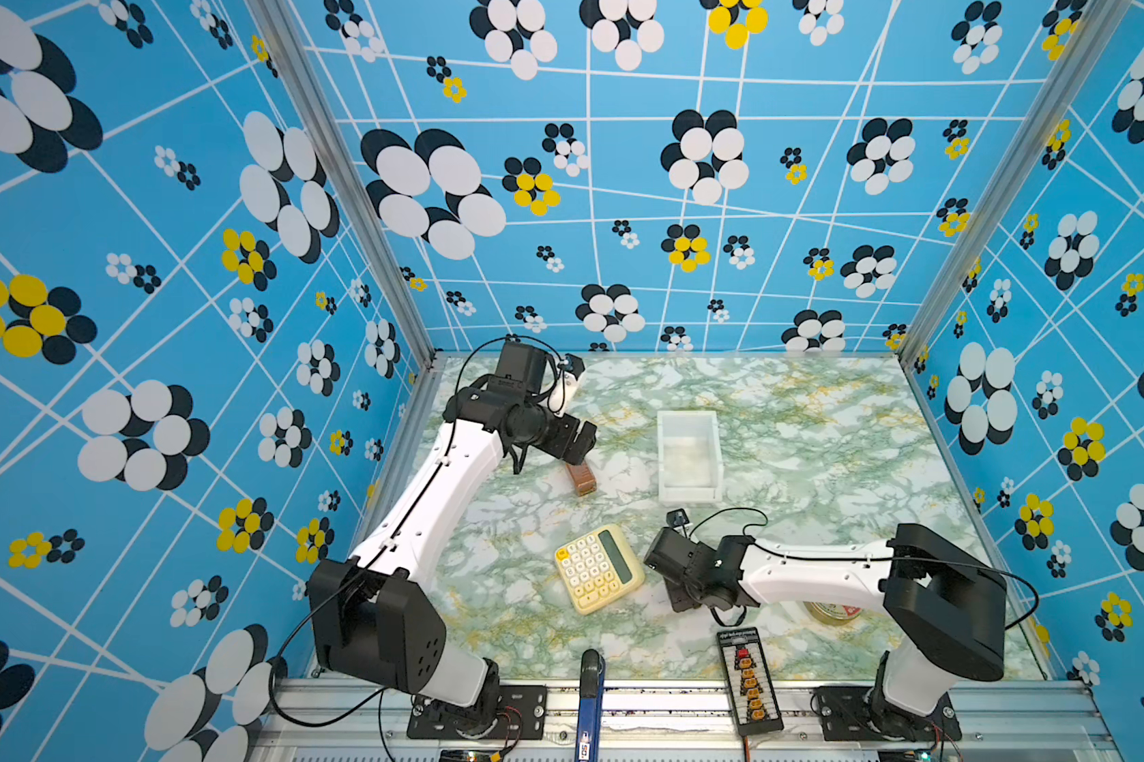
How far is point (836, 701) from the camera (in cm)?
75.3
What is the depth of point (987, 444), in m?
0.988
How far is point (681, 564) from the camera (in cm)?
66.8
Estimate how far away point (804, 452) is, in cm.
105.0
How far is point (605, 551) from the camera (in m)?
0.893
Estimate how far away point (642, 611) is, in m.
0.849
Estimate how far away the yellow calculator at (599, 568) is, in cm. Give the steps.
Actual span ≈ 12.9 cm
Edge pixels: (565, 585), (633, 551)
Span in the image = √((633 - 565)² + (585 - 551)²) = 76 px
Focal length ≈ 500 px
Depth = focal length × actual span / span in the image = 500 × 12.9 / 76 = 84.9 cm
